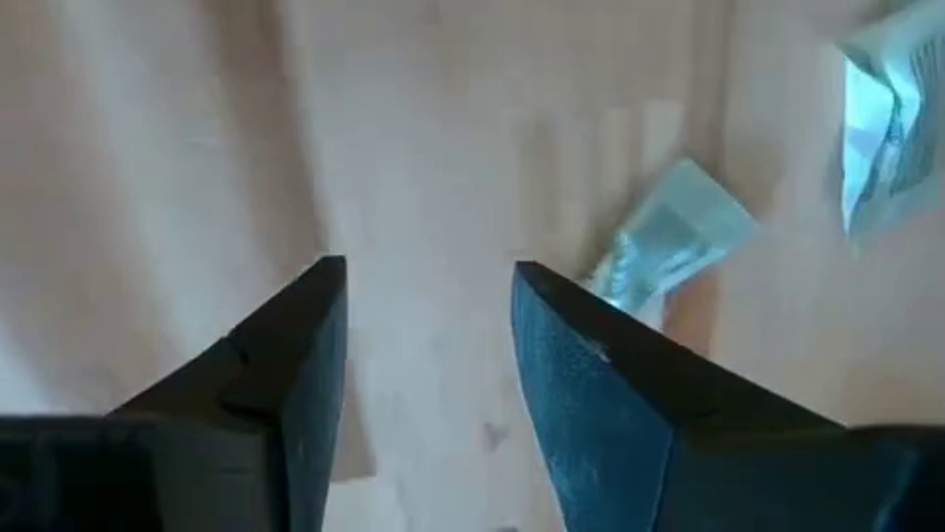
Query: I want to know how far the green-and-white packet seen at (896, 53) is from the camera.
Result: roughly 0.139 meters
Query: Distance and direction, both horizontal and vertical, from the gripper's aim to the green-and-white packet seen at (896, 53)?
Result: right 0.104 meters / up 0.035 meters
